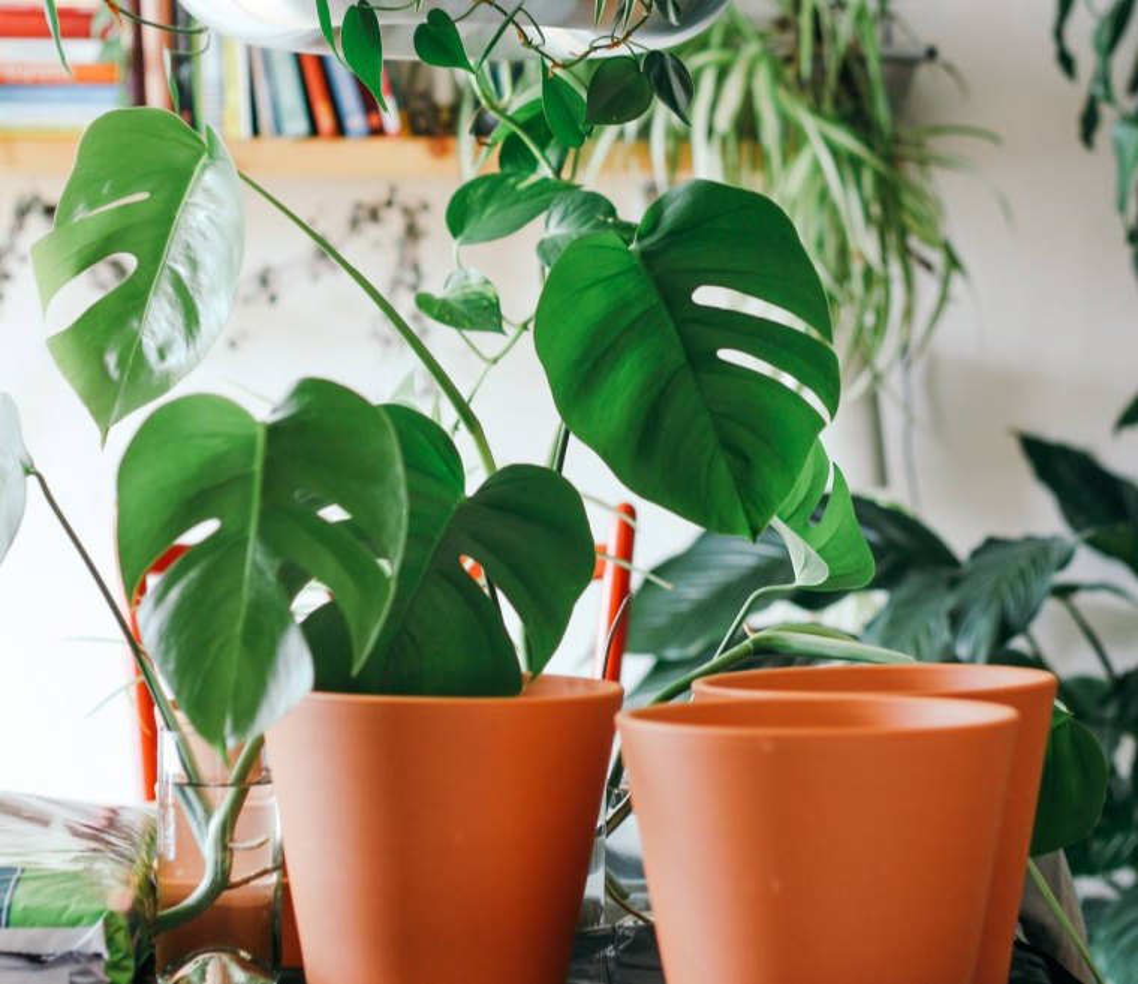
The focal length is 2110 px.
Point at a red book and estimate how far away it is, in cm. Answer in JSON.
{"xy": [319, 96], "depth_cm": 365.4}
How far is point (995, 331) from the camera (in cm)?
405.4
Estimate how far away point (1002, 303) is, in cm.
405.6
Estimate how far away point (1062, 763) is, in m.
1.544
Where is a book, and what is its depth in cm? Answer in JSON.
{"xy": [262, 95], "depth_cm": 364.9}
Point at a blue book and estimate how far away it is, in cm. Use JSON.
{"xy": [288, 93], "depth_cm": 364.0}
